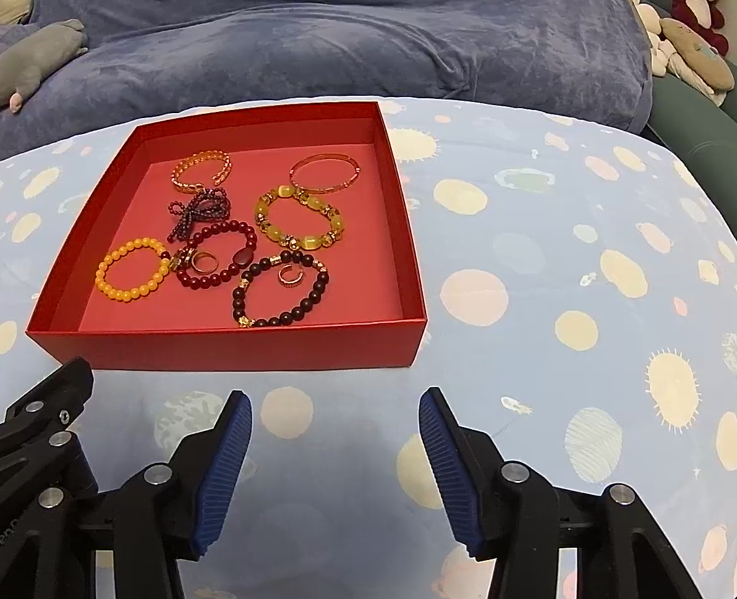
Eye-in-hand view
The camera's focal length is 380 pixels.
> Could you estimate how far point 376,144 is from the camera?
33.5 cm.
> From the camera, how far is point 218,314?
23.8 cm.
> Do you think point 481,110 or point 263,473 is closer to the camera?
Point 263,473.
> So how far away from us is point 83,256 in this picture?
23.1 cm.
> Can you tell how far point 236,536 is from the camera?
16.1 cm.
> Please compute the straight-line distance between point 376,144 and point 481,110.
18.8 cm.
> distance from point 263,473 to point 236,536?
3.8 cm.
